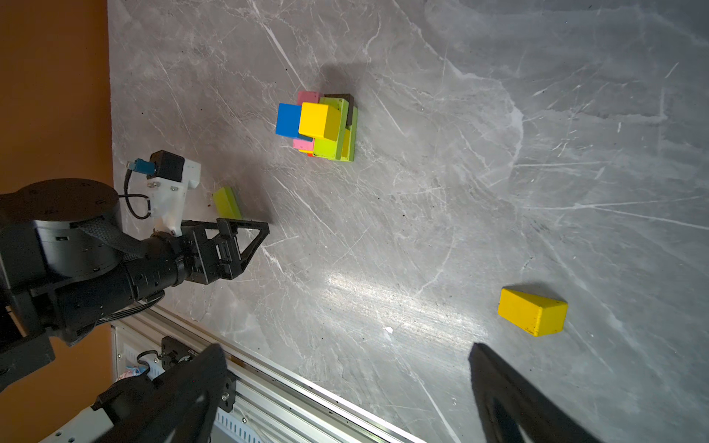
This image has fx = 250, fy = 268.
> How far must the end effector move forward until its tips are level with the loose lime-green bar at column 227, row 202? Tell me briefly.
29.6 centimeters forward.
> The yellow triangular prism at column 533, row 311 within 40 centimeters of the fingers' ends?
yes
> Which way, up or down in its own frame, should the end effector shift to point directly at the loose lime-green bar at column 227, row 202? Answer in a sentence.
It's down in the gripper's frame.
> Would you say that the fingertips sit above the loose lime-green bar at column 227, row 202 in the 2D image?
No.
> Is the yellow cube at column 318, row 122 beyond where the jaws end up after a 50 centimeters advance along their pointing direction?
no
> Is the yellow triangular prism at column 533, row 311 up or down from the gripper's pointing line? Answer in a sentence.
Shift down.
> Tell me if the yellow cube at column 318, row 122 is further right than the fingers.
no
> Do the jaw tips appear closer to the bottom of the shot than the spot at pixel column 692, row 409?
No.
